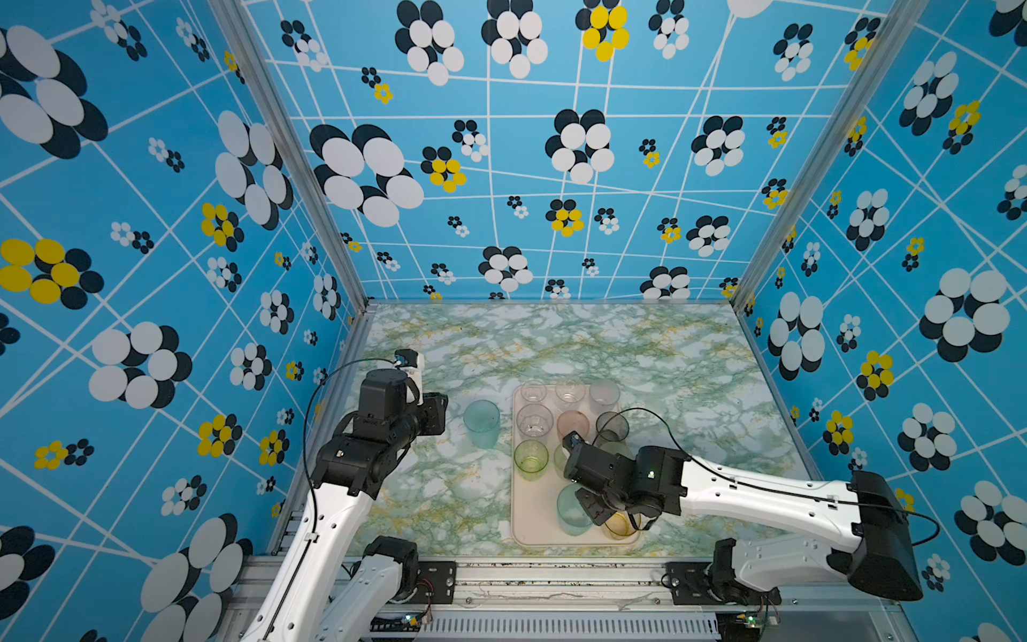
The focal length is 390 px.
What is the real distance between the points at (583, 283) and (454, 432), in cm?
59.6
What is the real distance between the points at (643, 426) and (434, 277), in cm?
73.9
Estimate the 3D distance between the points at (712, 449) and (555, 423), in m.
0.38
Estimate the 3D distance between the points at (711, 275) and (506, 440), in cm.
78.9
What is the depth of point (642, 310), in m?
1.22
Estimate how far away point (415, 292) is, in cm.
125.1
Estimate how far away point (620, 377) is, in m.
1.05
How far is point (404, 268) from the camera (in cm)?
118.3
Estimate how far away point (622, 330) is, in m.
1.16
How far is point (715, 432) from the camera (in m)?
0.95
